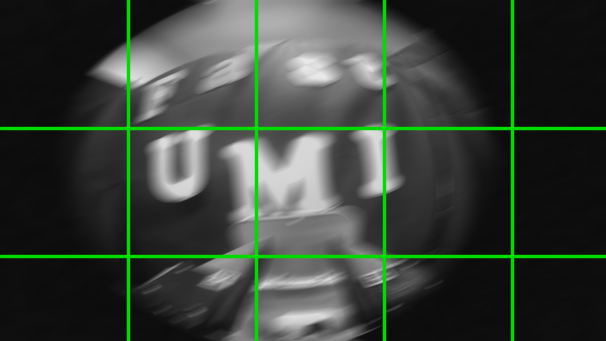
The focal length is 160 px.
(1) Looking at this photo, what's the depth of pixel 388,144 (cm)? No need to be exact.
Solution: 51
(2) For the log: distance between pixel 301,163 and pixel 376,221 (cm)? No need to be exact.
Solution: 38
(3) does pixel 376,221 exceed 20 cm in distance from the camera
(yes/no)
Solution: yes
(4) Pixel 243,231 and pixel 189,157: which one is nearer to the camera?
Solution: pixel 243,231
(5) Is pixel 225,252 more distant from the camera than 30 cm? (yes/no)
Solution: yes
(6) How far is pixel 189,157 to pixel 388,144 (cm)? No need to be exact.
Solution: 76
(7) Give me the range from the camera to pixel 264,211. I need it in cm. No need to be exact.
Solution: 46
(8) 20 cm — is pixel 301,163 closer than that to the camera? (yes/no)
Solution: no
